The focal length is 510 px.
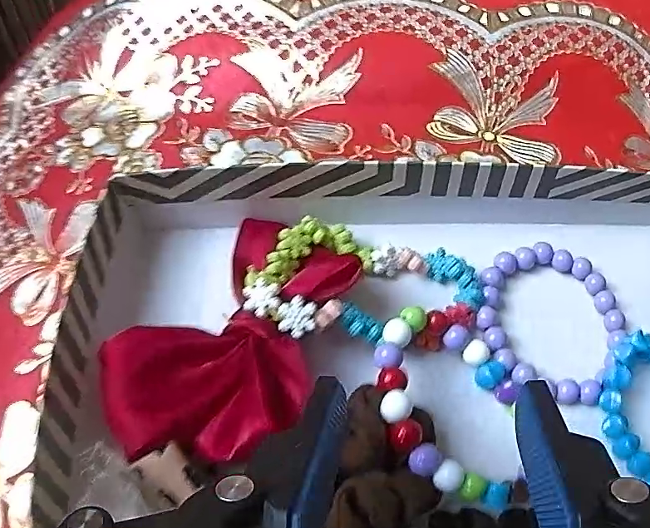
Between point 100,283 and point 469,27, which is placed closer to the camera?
point 100,283

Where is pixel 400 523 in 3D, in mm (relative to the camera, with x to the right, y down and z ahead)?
(20, 78, 139)

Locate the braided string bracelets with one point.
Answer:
(293,254)

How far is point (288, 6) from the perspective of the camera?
10.69 inches

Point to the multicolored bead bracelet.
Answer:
(398, 407)

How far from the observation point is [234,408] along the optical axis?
0.153m

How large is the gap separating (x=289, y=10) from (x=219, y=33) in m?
0.043

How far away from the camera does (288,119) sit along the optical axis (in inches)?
10.17

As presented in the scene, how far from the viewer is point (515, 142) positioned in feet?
0.805

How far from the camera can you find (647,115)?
9.56 inches

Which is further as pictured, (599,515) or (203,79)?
(203,79)

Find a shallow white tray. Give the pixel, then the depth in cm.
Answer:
(169, 194), 20.3 cm

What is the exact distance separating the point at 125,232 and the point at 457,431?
151 millimetres

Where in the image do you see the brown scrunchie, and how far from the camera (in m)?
(371, 502), 0.140 m

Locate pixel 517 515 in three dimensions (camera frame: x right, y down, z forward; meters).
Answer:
(0.059, 0.082, 0.142)

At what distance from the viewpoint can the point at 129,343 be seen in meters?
0.169

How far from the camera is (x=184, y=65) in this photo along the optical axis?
272 millimetres

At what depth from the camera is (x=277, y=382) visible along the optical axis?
0.510 feet

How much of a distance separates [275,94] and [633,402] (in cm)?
22.5

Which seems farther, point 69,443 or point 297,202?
point 297,202

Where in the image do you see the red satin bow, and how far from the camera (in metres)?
(203,385), 0.158 metres
